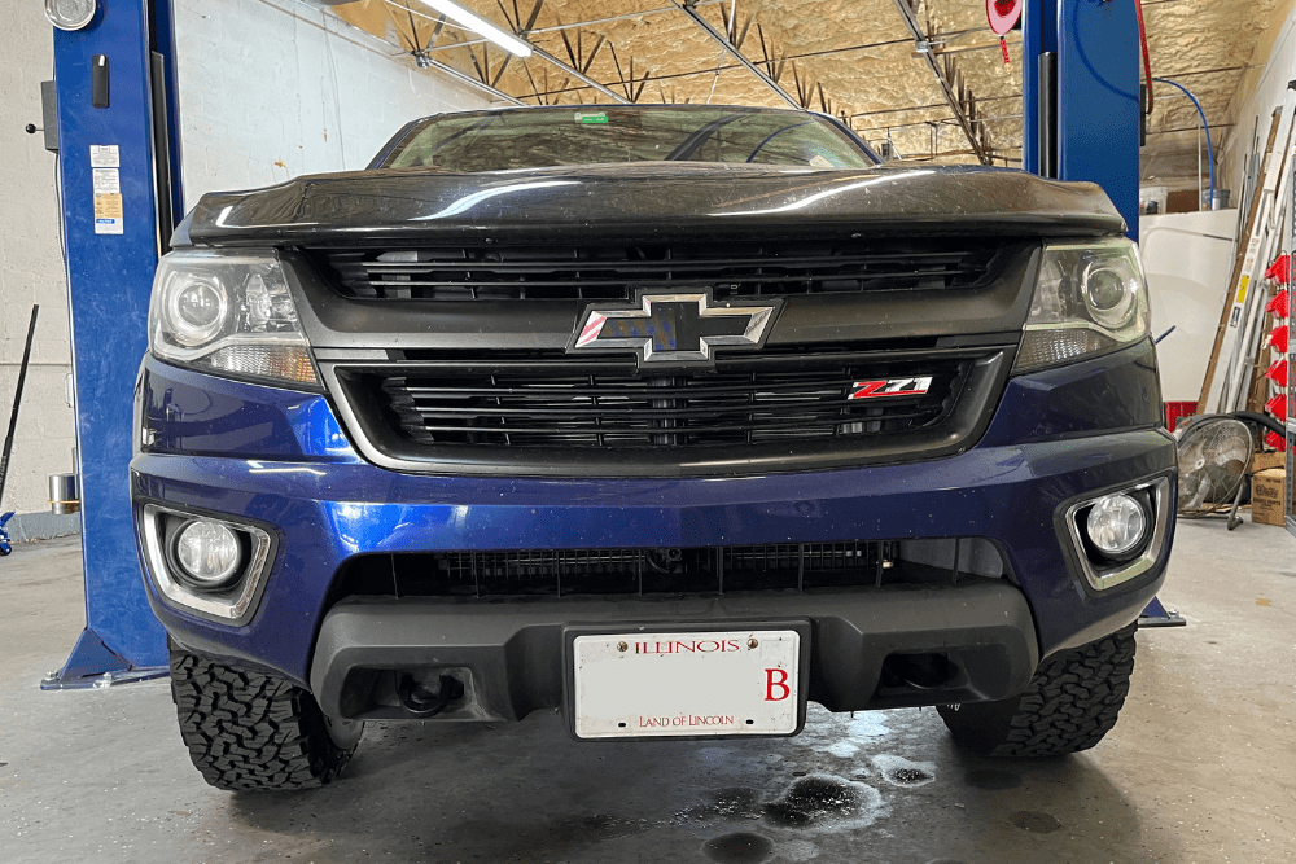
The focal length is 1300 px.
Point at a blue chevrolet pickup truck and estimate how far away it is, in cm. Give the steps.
Pixel: (644, 439)
Opposite edges: (131, 463), (1165, 432)
Size in the image = sqrt((1165 - 131)^2 + (463 - 432)^2) = 1034 px
Real size ≈ 170.2 cm
Depth = focal length * real size / size in the image = 1300 * 170.2 / 1034 = 214.0 cm
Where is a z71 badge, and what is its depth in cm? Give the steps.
Pixel: (889, 387)
Opposite edges: (850, 391), (931, 385)
Size in the image = sqrt((931 - 850)^2 + (391 - 385)^2) = 81 px
Real size ≈ 13.4 cm
Depth = focal length * real size / size in the image = 1300 * 13.4 / 81 = 215.1 cm
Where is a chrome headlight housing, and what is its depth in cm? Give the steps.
Pixel: (230, 318)
Opposite edges: (153, 280), (314, 364)
Size in the image = sqrt((314 - 153)^2 + (364 - 280)^2) = 182 px
Real size ≈ 30.7 cm
Depth = focal length * real size / size in the image = 1300 * 30.7 / 182 = 219.3 cm
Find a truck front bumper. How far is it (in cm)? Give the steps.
Pixel: (520, 644)
Opposite edges: (139, 520), (1165, 535)
Size in the image = sqrt((1165 - 139)^2 + (535 - 520)^2) = 1026 px
Real size ≈ 164.7 cm
Depth = focal length * real size / size in the image = 1300 * 164.7 / 1026 = 208.7 cm
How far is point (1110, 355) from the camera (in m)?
2.239
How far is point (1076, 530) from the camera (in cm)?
214.8
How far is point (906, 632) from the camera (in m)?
2.069
